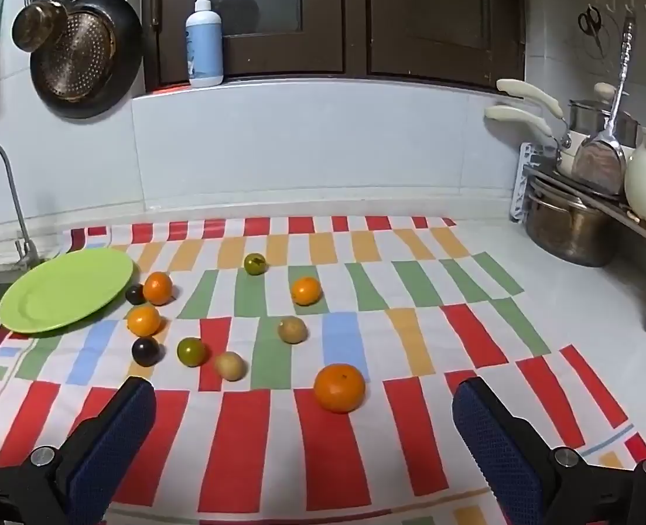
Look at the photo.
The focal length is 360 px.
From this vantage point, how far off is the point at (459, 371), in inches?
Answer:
12.5
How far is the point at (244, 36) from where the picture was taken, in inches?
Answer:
21.3
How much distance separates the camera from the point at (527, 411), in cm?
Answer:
26.7
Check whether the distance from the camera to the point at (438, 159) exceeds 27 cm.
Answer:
yep
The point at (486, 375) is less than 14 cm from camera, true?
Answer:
nope
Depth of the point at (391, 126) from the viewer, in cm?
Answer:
58.7
